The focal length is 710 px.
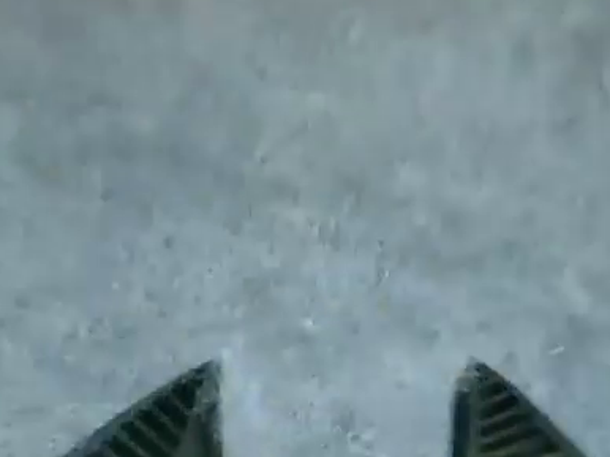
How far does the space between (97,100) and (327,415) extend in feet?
0.50

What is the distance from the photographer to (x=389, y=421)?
9.45 inches

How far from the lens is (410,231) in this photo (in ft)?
0.81

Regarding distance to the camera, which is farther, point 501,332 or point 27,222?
point 27,222

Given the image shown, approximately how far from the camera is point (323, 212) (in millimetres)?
256

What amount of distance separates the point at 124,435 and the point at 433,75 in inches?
7.28

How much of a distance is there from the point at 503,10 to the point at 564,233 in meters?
0.08

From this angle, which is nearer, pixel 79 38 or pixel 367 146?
pixel 367 146

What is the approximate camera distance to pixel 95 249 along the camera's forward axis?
275 mm

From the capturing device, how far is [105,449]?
10.2cm

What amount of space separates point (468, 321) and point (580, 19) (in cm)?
10.6

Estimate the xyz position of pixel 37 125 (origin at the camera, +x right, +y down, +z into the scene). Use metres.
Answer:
(-0.110, -0.042, 0.290)

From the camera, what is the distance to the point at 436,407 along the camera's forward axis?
23.7 cm

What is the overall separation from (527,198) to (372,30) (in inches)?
3.19

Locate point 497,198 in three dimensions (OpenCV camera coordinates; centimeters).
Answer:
(6.4, -1.0, 24.3)

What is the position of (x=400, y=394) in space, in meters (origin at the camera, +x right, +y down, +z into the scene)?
(0.032, 0.056, 0.241)

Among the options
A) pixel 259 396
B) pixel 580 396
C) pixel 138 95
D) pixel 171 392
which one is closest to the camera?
pixel 171 392

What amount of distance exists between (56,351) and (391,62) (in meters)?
0.17

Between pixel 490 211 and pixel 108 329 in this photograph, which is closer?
pixel 490 211

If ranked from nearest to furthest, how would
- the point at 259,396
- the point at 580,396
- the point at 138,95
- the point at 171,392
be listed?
the point at 171,392
the point at 580,396
the point at 259,396
the point at 138,95

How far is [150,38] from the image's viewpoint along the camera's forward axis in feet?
0.93

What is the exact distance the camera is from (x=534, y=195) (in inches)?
9.45

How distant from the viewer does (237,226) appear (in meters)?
0.26
